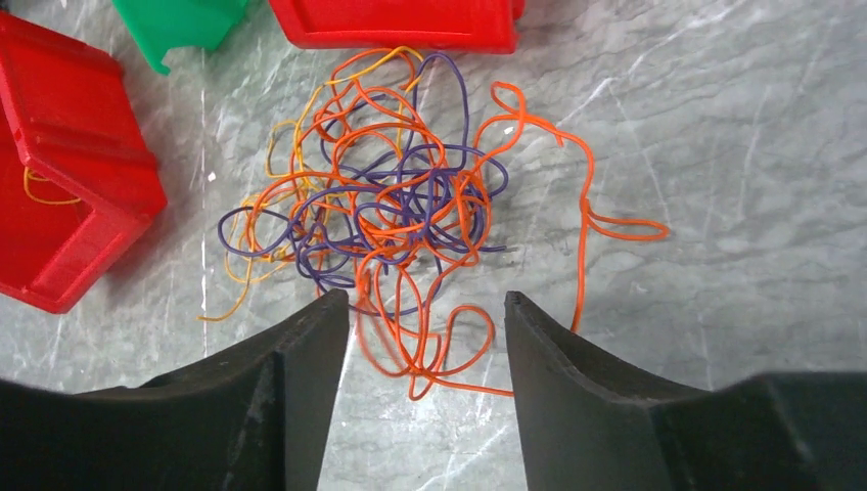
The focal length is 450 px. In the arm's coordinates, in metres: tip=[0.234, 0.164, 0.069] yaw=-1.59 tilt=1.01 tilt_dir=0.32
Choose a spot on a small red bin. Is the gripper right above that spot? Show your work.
Small red bin: pixel (71, 133)
Spot straight below the gripper: (492, 291)
Gap right in the image ≈ -0.247 m
Gap up in the image ≈ 0.091 m
Image right, in the arm's axes = (cos(yaw), sin(yaw)) = (cos(-1.59), sin(-1.59)) = (-0.019, -1.000)
Image up, in the arm's axes = (-sin(yaw), cos(yaw)) = (1.000, -0.019)
Move = gap right × image right + gap up × image up = -0.247 × (-0.019, -1.000) + 0.091 × (1.000, -0.019) = (0.096, 0.245) m
Goal = tip + move = (0.234, 0.164) + (0.096, 0.245) = (0.330, 0.409) m
Distance to move = √(0.096² + 0.245²) = 0.263 m
Lined up (within 0.02 m)? 0.263 ≥ 0.02, so no
